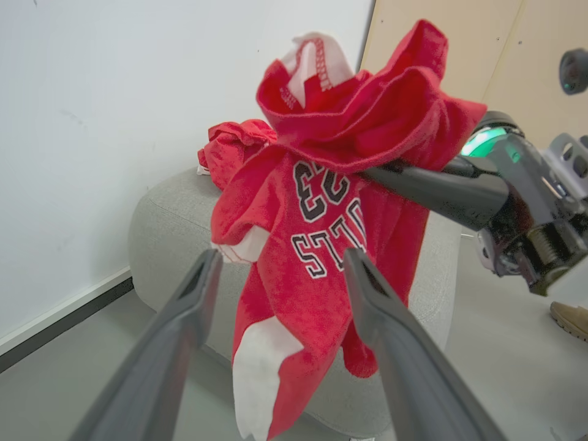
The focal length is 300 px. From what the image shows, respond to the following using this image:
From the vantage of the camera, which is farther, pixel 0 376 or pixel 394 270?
pixel 0 376

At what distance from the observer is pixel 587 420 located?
2.069 feet

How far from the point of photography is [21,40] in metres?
0.394

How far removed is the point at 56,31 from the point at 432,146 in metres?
0.568

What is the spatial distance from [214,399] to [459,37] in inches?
65.49

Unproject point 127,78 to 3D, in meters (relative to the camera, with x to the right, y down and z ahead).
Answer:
(-0.319, -0.274, 0.558)

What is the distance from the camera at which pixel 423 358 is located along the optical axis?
0.067 m

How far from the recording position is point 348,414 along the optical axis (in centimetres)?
42.1

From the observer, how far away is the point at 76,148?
20.28 inches

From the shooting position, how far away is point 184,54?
653 mm

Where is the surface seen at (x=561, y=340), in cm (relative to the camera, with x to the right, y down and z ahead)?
(74.6, 33.5, 83.2)

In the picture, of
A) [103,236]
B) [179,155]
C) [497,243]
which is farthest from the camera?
[179,155]

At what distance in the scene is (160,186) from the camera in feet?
1.795

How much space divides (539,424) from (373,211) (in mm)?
782

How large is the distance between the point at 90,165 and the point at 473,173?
62.1 centimetres

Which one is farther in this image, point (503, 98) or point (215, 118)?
point (503, 98)

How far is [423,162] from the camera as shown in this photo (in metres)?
0.168

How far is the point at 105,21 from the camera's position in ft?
1.593

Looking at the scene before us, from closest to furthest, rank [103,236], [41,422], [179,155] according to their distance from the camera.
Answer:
[41,422]
[103,236]
[179,155]

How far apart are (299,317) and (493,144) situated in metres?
0.171

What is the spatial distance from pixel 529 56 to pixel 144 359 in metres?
1.701

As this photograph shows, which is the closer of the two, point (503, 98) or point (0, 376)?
point (0, 376)

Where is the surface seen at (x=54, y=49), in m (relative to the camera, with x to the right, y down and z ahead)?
(-0.370, -0.267, 0.435)
